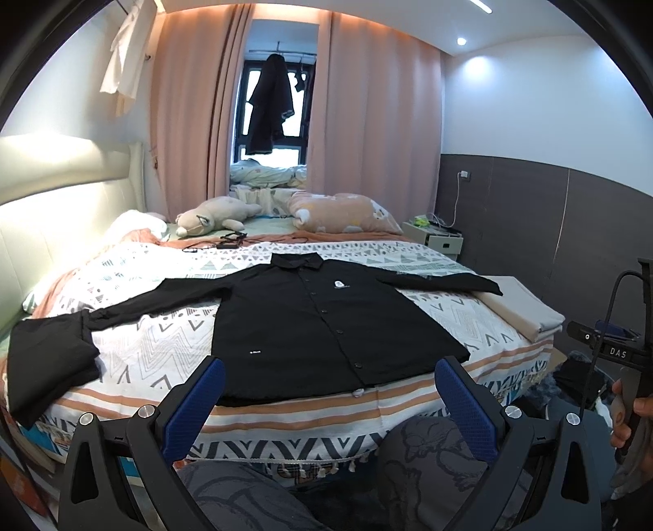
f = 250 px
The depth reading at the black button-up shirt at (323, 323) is 0.55m.
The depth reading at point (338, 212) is 1.42m.
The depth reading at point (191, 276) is 0.76m.
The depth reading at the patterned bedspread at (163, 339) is 0.43m.
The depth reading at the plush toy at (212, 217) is 1.33m.
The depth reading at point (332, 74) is 1.46m.
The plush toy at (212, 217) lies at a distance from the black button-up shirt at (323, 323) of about 1.13m.
